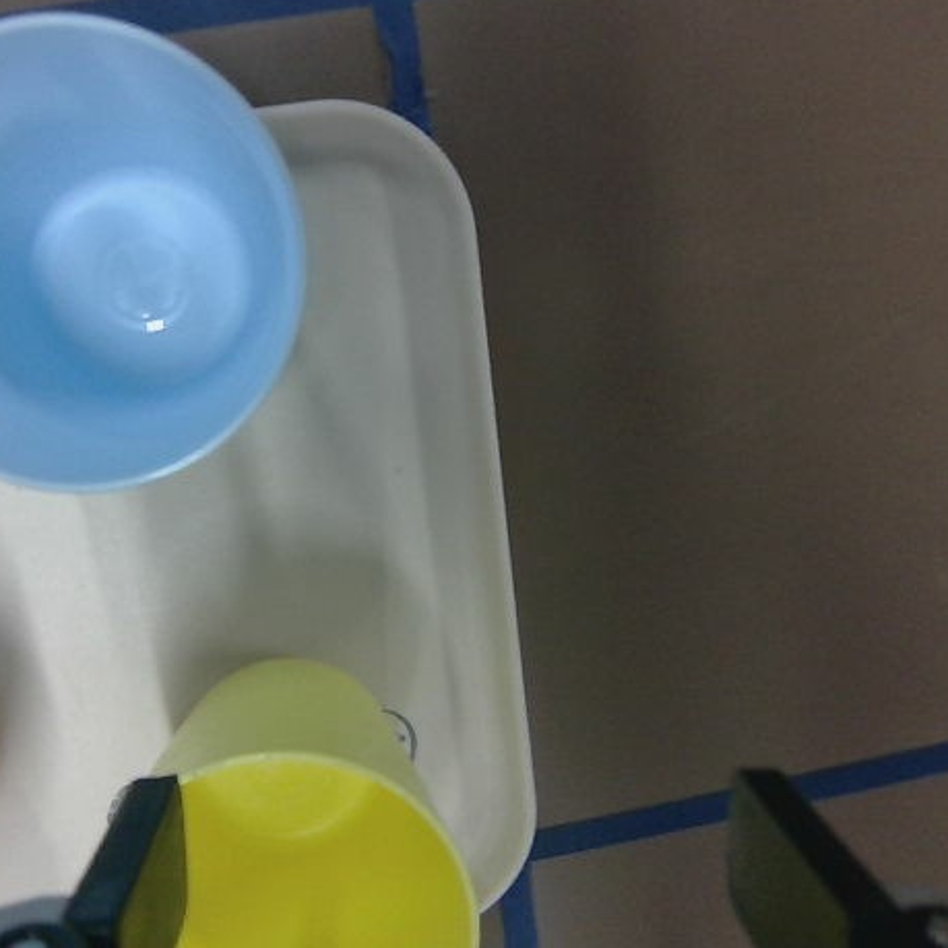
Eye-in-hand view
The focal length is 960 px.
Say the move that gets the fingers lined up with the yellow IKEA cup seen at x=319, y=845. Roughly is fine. Just 28 mm left and 55 mm down.
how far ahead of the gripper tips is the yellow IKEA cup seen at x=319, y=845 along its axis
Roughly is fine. 86 mm forward.
